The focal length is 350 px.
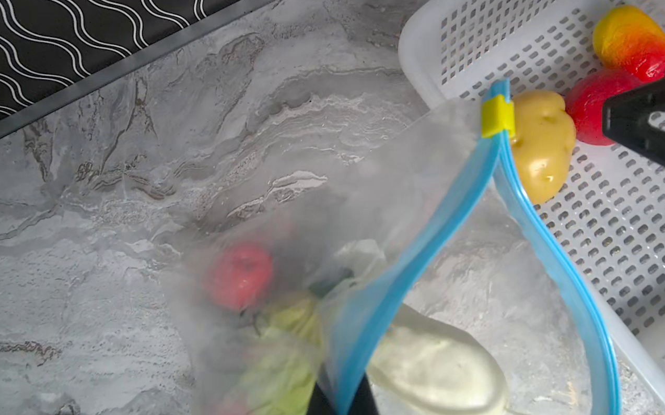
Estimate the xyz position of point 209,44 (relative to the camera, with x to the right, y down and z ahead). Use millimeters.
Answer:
(-144, -181, 407)

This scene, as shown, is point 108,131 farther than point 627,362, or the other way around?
point 108,131

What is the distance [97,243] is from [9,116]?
0.23 meters

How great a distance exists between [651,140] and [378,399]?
28.2 cm

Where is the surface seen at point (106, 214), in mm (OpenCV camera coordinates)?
(-247, 6, 397)

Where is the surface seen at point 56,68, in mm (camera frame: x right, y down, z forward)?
(-335, -159, 429)

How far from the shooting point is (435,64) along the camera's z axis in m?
0.31

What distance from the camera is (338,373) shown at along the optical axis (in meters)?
0.09

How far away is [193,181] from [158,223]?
0.06 meters

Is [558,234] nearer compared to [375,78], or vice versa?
[558,234]

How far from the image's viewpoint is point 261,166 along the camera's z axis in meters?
0.38

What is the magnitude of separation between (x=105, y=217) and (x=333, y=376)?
1.307 ft

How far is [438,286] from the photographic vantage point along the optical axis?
33.4 cm

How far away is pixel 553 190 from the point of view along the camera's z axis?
28.8 centimetres

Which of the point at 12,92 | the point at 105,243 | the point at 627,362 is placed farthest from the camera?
the point at 12,92

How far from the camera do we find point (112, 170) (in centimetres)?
40.3

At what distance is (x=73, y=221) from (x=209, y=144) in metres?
0.17

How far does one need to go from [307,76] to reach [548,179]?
256 millimetres

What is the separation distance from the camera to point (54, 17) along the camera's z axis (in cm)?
37.3

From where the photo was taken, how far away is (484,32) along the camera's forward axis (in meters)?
0.32

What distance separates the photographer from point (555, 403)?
1.006ft

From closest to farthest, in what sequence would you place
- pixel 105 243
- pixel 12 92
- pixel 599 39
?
pixel 599 39
pixel 105 243
pixel 12 92

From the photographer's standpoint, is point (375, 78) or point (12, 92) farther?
point (12, 92)
